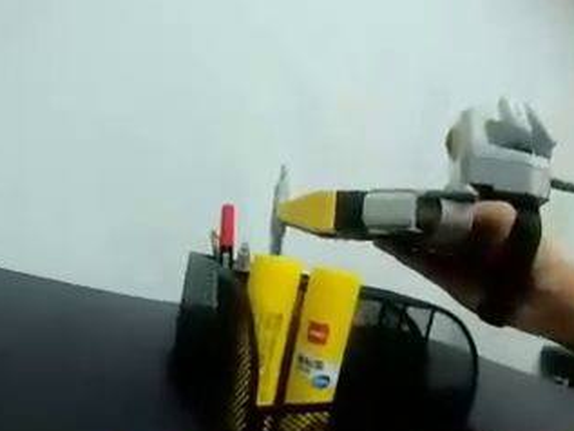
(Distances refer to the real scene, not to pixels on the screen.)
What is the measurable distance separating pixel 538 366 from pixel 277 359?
1292 mm

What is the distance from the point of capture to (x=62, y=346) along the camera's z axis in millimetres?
270

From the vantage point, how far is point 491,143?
216 mm

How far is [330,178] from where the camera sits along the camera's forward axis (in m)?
0.70

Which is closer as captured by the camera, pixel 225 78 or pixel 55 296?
pixel 55 296

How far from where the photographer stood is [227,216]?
23.3 cm

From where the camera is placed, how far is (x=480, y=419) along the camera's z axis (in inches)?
11.34

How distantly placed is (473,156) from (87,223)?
51.8cm

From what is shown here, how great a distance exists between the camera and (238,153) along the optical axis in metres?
0.63

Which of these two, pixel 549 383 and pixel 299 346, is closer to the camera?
pixel 299 346

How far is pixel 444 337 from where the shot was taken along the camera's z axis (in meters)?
0.84

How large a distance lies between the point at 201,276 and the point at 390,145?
59.8cm

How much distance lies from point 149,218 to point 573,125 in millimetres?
1345

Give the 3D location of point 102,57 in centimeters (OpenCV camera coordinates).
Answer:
(-30.0, -25.6, 51.8)

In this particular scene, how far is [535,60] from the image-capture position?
0.98 meters

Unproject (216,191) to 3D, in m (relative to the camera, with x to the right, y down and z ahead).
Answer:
(-0.114, -0.041, 0.612)

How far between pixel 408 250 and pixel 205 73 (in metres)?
0.48

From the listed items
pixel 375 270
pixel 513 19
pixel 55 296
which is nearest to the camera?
pixel 55 296

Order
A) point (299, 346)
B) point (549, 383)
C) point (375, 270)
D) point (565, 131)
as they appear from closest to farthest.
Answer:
point (299, 346)
point (549, 383)
point (375, 270)
point (565, 131)

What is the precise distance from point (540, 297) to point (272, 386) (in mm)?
176

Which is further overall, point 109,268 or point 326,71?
point 326,71

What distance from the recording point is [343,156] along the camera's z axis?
0.71 metres

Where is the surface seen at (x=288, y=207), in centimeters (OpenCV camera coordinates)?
(0.1, -0.5, 25.6)
